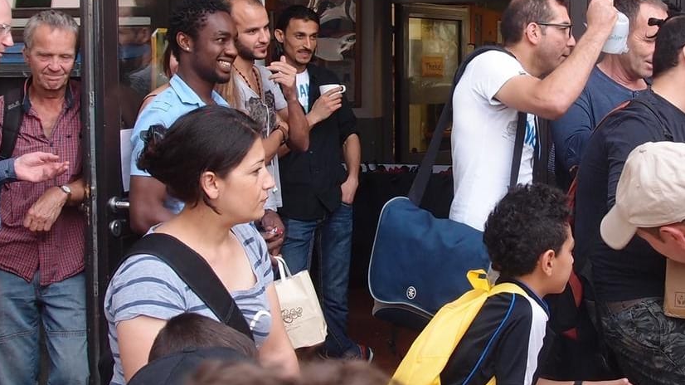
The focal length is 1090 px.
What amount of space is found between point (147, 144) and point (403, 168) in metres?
5.02

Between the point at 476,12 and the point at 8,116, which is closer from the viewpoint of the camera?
the point at 8,116

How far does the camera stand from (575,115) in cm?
484

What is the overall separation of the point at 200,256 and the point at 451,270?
1102mm

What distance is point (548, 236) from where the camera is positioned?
3197 mm

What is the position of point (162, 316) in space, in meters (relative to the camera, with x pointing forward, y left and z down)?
(2.97, 0.46, 0.32)

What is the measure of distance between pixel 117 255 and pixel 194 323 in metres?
2.25

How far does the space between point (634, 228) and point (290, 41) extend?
3764mm

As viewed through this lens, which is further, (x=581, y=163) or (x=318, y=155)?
(x=318, y=155)

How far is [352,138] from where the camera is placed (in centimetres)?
651

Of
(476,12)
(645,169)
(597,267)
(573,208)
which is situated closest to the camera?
(645,169)

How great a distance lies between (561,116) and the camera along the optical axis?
4462 millimetres

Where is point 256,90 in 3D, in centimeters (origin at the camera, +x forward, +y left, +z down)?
(537, 40, -49)

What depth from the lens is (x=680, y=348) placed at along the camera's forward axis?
3396 millimetres

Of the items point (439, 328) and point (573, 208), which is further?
point (573, 208)

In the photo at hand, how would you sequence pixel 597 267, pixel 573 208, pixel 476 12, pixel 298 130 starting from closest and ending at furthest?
pixel 597 267, pixel 573 208, pixel 298 130, pixel 476 12

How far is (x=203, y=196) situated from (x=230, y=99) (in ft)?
5.91

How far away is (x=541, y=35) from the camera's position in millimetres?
4658

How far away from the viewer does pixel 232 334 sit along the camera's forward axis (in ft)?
8.09

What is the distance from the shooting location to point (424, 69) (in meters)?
10.5

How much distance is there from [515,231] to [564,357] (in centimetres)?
117

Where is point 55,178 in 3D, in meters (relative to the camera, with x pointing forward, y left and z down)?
(4.86, 1.19, -0.06)

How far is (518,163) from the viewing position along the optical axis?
4495 millimetres
